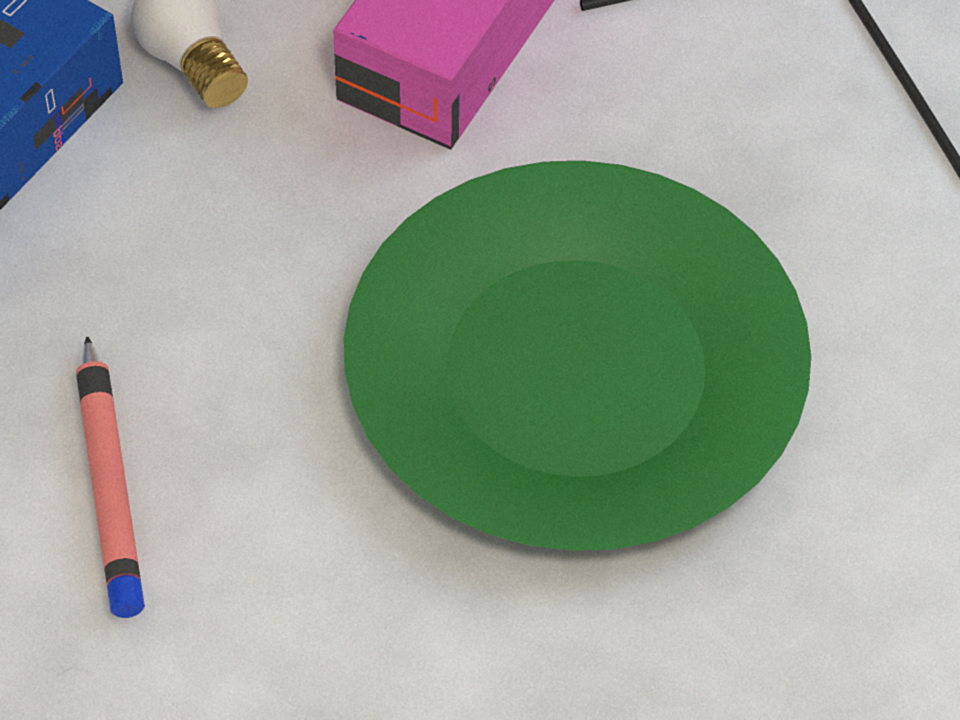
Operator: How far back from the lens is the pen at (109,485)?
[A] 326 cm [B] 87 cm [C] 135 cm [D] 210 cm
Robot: B
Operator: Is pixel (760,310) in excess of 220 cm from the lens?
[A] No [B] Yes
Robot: A
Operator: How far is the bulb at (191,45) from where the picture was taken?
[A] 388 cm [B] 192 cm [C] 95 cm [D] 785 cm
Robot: C
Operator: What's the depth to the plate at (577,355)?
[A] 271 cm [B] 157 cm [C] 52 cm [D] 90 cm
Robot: D
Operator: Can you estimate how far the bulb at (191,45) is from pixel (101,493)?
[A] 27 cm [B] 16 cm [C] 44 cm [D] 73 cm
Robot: B
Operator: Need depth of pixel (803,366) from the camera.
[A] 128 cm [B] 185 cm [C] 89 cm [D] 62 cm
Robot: C
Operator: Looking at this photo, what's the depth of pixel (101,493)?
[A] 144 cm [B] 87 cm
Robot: B
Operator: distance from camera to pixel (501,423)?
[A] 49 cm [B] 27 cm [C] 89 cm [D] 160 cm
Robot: C
